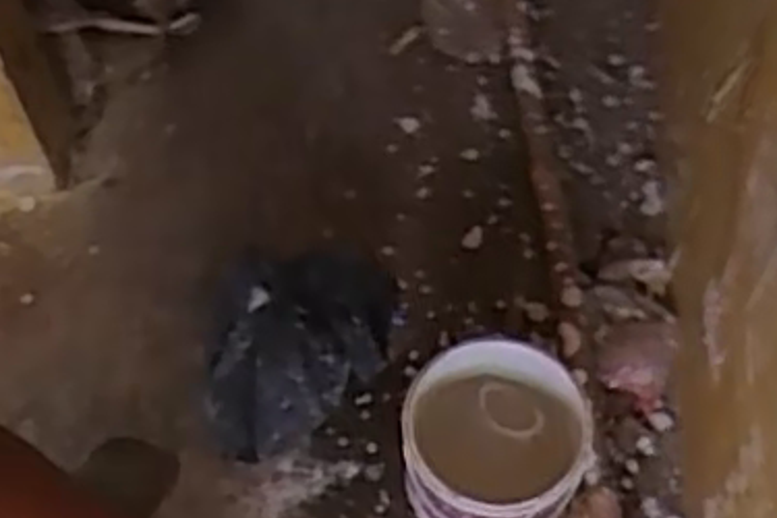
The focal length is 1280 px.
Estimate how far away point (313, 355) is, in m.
1.322
